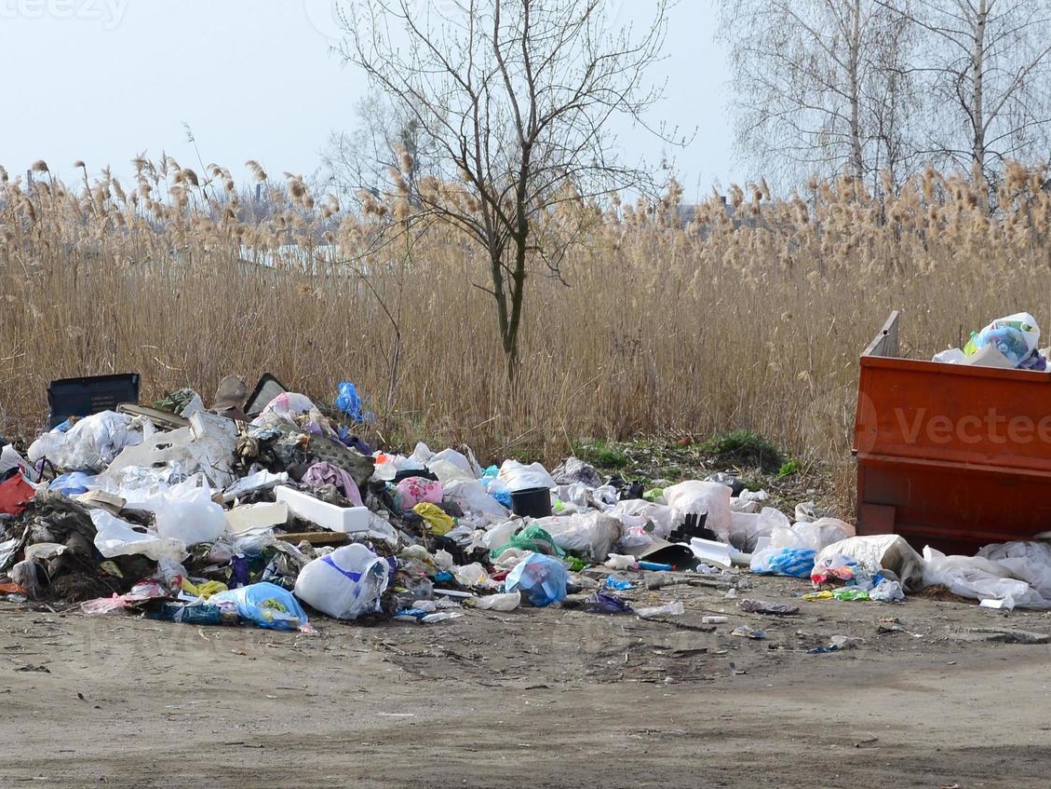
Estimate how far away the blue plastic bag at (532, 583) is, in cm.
737.9
